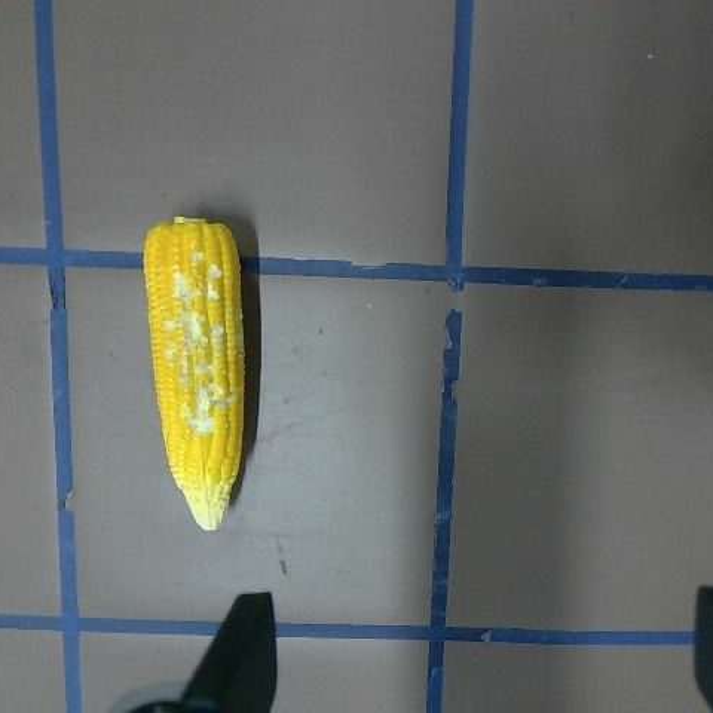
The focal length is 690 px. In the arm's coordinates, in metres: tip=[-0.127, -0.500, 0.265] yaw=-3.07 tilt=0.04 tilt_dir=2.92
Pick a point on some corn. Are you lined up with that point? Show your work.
Corn: at (192, 266)
Spot straight below the gripper: (432, 396)
Offset right in the image ≈ -0.129 m
Offset up in the image ≈ 0.082 m
Image right, in the arm's axes = (cos(yaw), sin(yaw)) = (cos(-3.07), sin(-3.07)) = (-0.997, -0.072)
Image up, in the arm's axes = (-sin(yaw), cos(yaw)) = (0.072, -0.997)
Move = offset right · image right + offset up · image up = -0.129 · (-0.997, -0.072) + 0.082 · (0.072, -0.997) = (0.135, -0.072) m
New position = tip + move = (-0.127, -0.500) + (0.135, -0.072) = (0.008, -0.572) m
Length of the move = √(0.135² + (-0.072)²) = 0.153 m
Lined up (within 0.02 m)? 0.153 ≥ 0.02, so no
